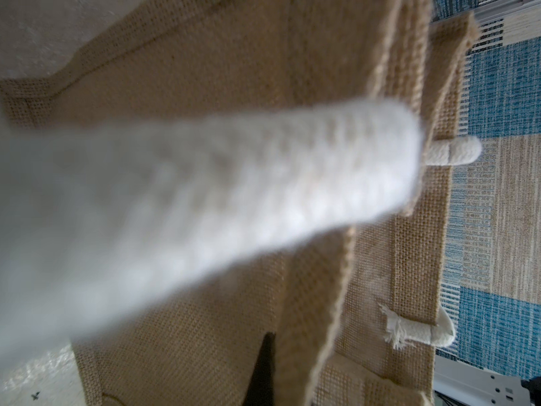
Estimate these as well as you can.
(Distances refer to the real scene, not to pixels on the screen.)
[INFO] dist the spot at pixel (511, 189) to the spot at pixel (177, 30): 798 millimeters
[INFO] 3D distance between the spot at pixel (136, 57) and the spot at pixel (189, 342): 143 millimeters
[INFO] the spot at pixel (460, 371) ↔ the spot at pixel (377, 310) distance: 411 millimeters
